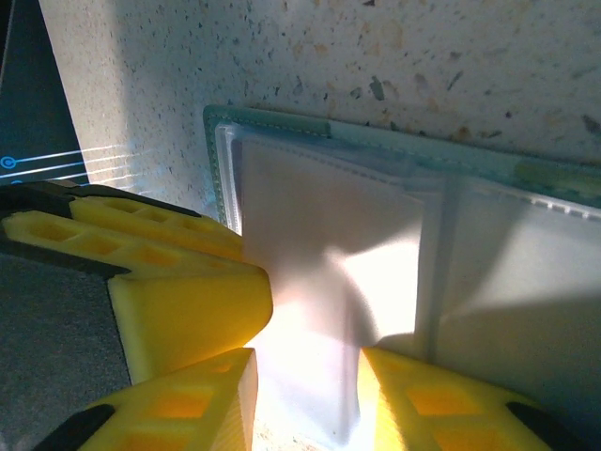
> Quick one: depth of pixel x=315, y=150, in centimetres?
8.6 centimetres
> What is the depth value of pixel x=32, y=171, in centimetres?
52.8 centimetres
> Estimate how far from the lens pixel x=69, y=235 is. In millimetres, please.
87 millimetres
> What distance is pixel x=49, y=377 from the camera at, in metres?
0.074 metres
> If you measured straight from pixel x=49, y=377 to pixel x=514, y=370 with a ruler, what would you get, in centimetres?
9.1 centimetres
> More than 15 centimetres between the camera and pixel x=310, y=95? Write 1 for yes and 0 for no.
0
